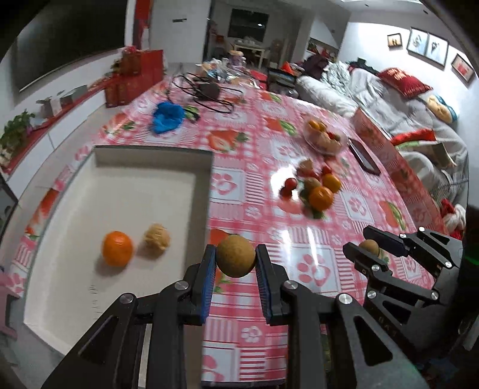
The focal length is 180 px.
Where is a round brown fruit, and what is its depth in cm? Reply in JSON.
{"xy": [236, 259], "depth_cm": 10.2}
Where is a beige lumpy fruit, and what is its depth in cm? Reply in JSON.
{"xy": [156, 237], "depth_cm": 16.6}
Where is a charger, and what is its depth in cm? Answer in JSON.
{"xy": [207, 91], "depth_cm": 44.8}
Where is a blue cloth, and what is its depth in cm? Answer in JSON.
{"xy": [167, 117], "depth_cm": 35.7}
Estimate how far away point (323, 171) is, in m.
0.314
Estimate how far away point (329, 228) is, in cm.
24.3
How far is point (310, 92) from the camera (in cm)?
175.5
